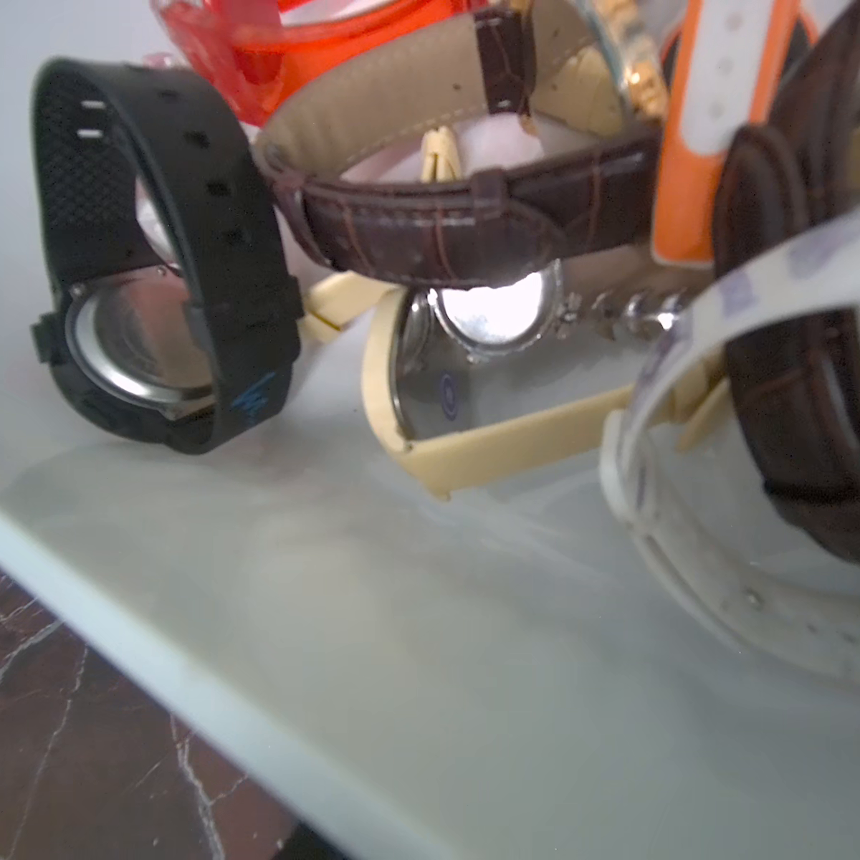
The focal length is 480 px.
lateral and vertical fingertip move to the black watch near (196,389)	7.1 cm left, 4.4 cm up.
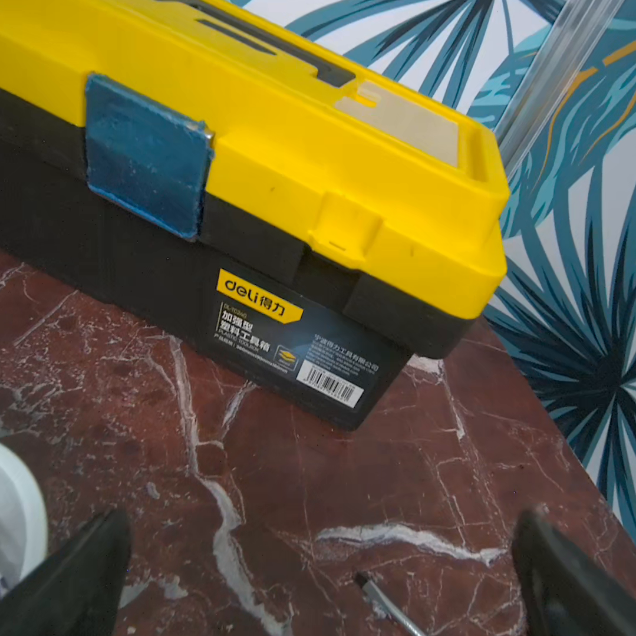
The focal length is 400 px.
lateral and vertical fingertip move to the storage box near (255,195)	2.9 cm left, 4.6 cm up.
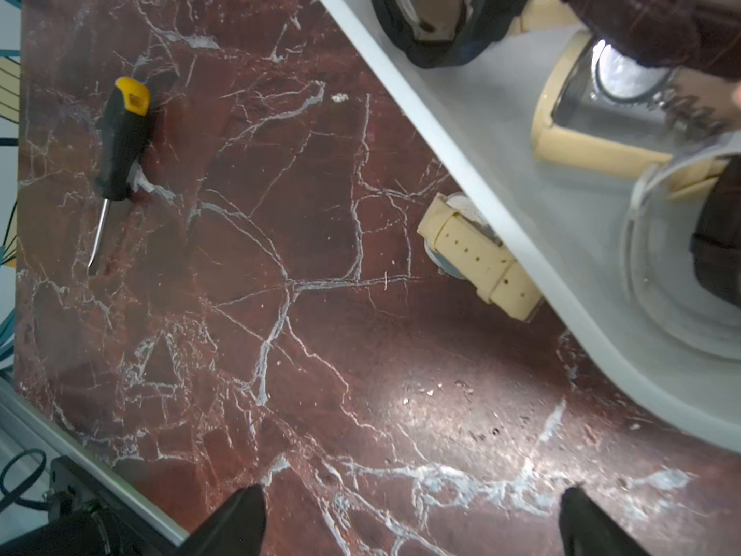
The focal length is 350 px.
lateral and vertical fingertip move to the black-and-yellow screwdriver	20.6 cm left, 8.3 cm up.
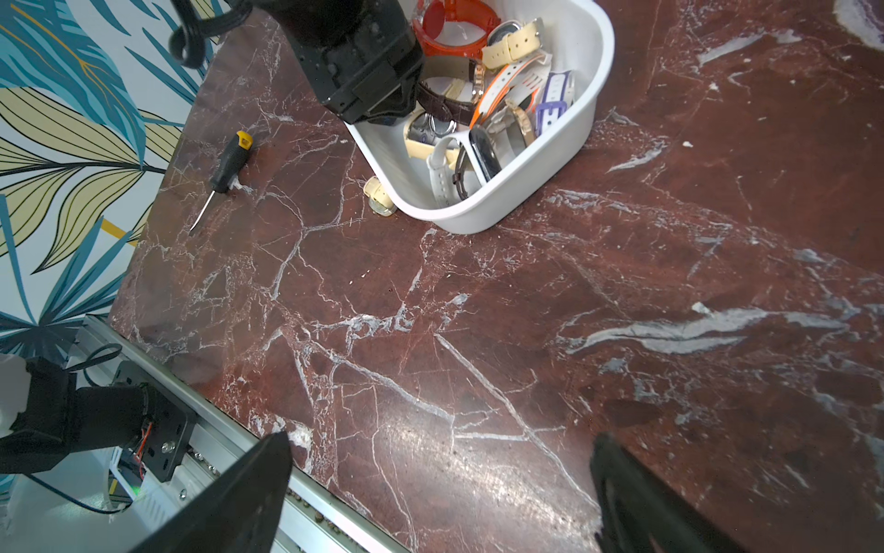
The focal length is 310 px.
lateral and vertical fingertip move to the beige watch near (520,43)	5.6 cm right, 12.3 cm up.
